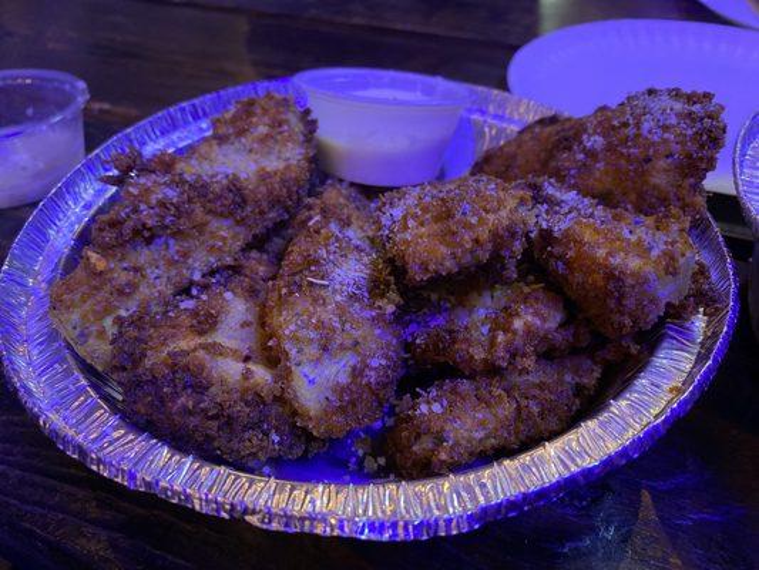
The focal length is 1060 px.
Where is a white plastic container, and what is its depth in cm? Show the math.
Pixel: (382, 123)
Edges: (311, 109), (452, 133)
Apparent size = sqrt((452 - 311)^2 + (133 - 109)^2) = 143 px
Actual size ≈ 5.8 cm
Distance = focal length * actual size / apparent size = 1060 * 5.8 / 143 = 43.0 cm
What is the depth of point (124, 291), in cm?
34.7
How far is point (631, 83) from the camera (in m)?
0.54
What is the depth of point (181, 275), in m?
0.36
